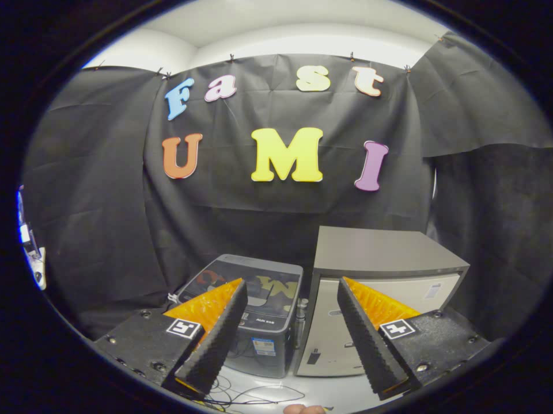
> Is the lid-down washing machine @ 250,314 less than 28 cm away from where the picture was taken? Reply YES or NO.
NO
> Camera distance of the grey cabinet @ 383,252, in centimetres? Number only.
36.4
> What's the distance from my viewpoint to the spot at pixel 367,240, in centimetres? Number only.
47.3
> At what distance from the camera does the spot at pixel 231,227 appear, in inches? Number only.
41.5
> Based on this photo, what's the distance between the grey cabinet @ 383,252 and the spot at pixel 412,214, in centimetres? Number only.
60.4
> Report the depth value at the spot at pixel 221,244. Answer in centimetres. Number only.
109.5
